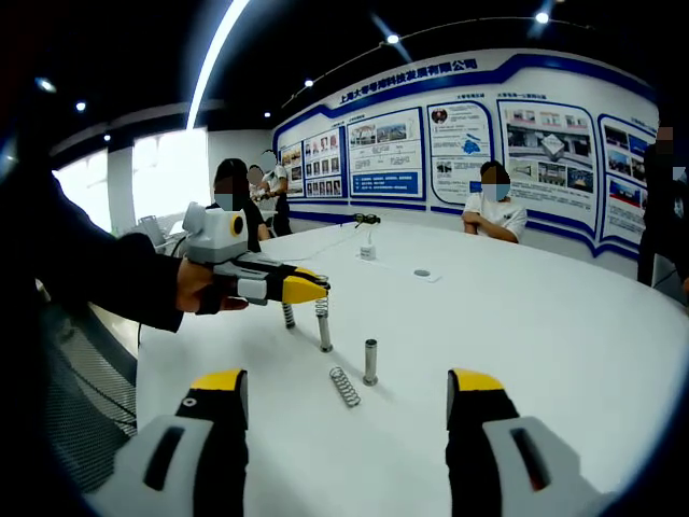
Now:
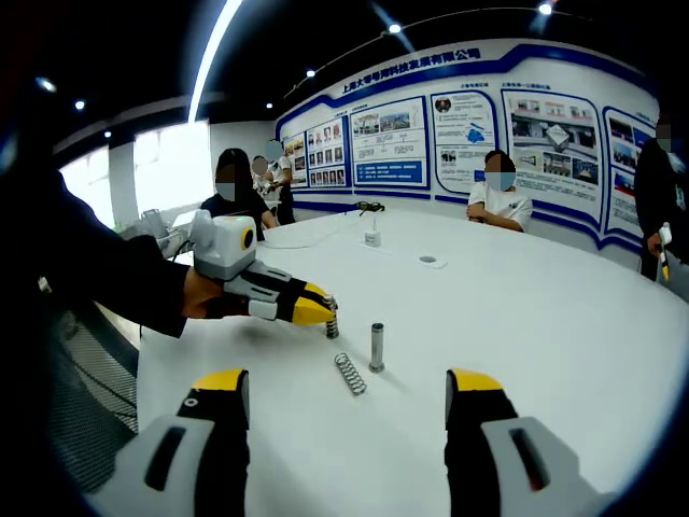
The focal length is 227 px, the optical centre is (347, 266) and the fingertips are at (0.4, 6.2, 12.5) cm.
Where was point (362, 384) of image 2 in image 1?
[356, 397]
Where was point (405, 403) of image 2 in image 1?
[399, 414]
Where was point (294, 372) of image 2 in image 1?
[290, 384]
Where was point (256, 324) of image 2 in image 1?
[252, 336]
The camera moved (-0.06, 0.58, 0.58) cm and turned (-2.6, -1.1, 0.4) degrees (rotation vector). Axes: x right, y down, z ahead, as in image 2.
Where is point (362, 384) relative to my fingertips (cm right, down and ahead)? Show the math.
Same point in image 1: (356, 397)
Lens distortion: too large to triangulate
Estimated depth ≈ 19.3 cm
Right of the camera ≈ 1.4 cm
Down from the camera ≈ 11.1 cm
From the fingertips = (right, down, depth) − fingertips = (1.4, 11.1, 19.3) − (0.4, 6.2, 12.5) = (1.0, 4.9, 6.8) cm
Between the fingers? no
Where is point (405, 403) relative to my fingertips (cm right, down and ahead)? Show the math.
Same point in image 1: (399, 414)
Lens distortion: too large to triangulate
Estimated depth ≈ 17.7 cm
Right of the camera ≈ 5.3 cm
Down from the camera ≈ 12.6 cm
From the fingertips = (right, down, depth) − fingertips = (5.3, 12.6, 17.7) − (0.4, 6.2, 12.5) = (4.9, 6.4, 5.2) cm
Between the fingers? no
